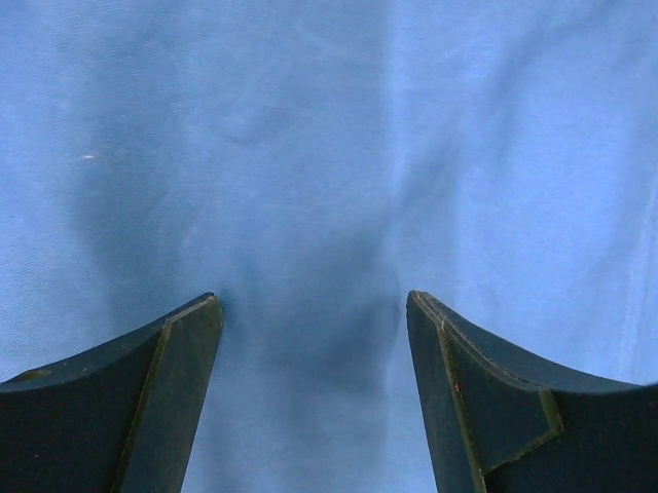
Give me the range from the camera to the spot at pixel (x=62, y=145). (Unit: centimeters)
Depth: 13 cm.

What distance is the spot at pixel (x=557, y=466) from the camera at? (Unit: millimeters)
Its depth is about 57 mm.

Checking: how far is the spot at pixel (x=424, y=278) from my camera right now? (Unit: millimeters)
It's roughly 163 mm from the lens.

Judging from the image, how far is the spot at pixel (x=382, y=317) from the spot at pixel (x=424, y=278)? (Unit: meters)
roughly 0.02 m

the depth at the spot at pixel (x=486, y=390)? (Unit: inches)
The spot at pixel (x=486, y=390) sits about 3 in away.

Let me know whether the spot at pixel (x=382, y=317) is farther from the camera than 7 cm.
Yes

